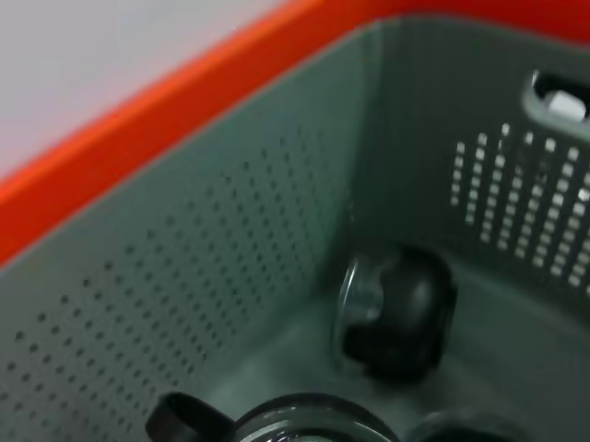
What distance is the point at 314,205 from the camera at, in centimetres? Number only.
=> 29.4
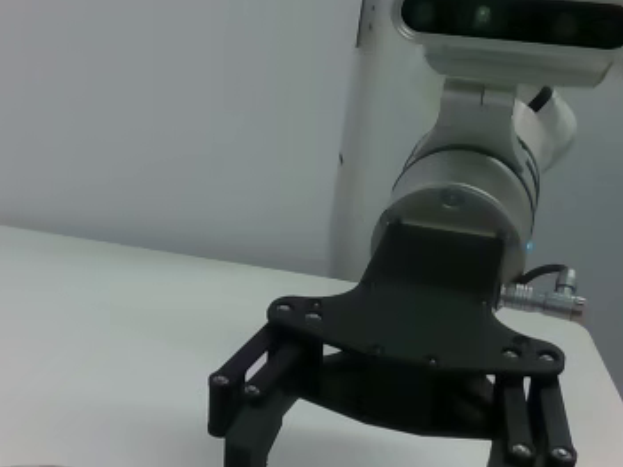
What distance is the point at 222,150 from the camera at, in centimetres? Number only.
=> 86.2
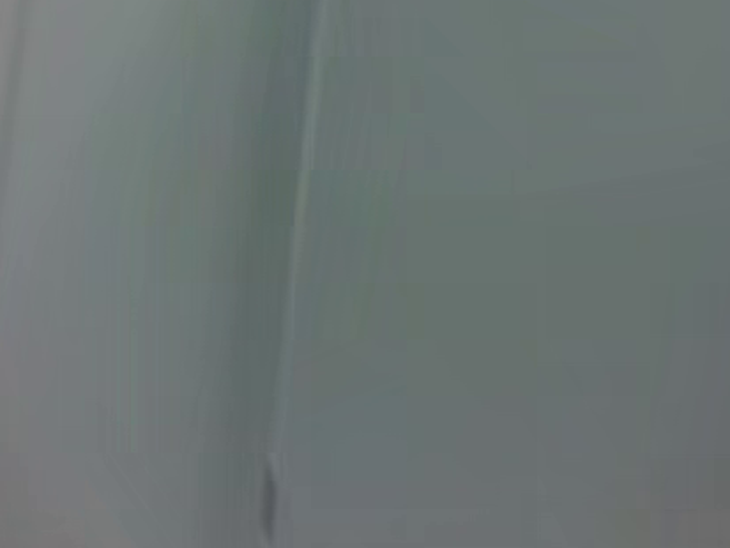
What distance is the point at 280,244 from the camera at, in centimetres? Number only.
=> 92.0
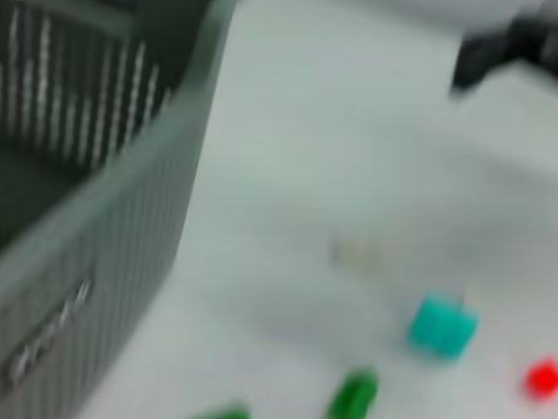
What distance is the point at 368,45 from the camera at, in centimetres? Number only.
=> 78.2
